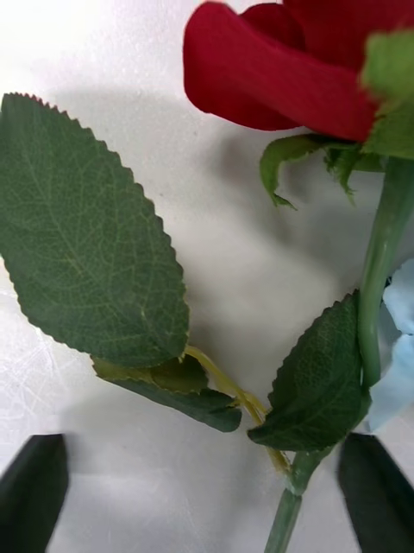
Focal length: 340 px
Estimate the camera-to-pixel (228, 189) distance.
97 millimetres
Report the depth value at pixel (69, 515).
110 millimetres
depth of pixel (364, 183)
96 millimetres
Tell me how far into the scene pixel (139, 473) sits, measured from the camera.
107 millimetres
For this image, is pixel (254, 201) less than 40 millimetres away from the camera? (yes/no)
no
